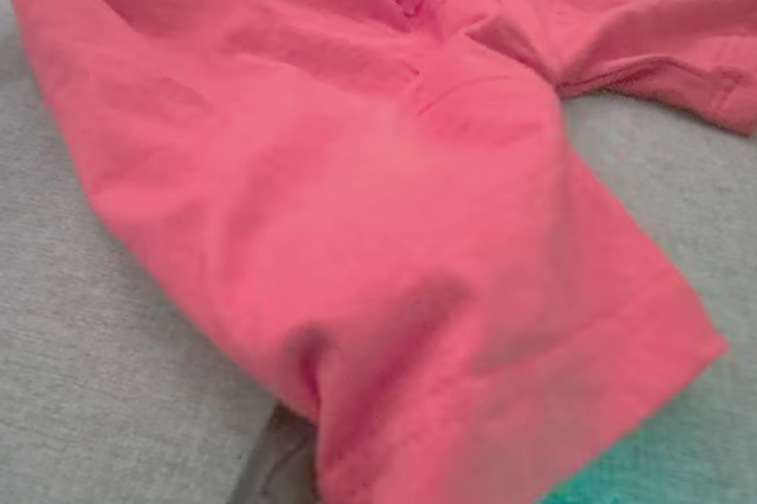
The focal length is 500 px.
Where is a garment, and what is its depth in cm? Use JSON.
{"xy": [305, 59], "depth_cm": 16.6}
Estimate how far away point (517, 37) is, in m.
0.170
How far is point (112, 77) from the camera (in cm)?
13.2
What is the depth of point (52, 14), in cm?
14.0
